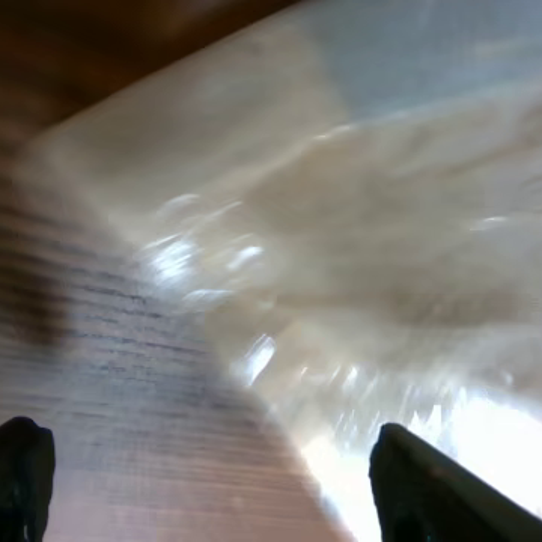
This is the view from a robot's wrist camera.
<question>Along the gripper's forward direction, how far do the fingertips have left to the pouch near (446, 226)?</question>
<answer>About 0.019 m.</answer>
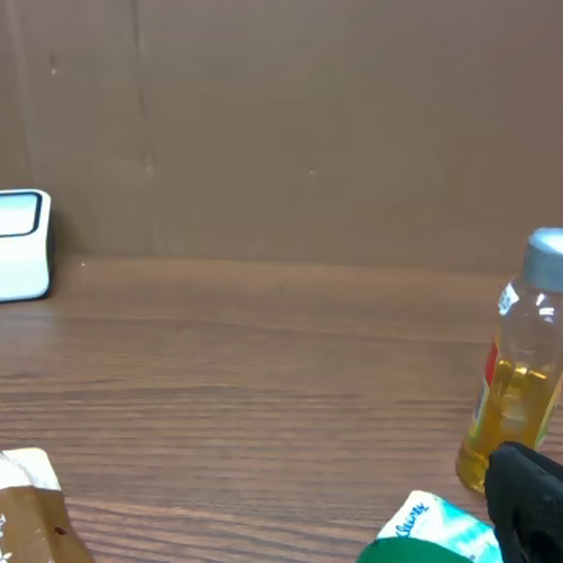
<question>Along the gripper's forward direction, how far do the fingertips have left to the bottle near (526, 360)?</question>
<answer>About 0.162 m.</answer>
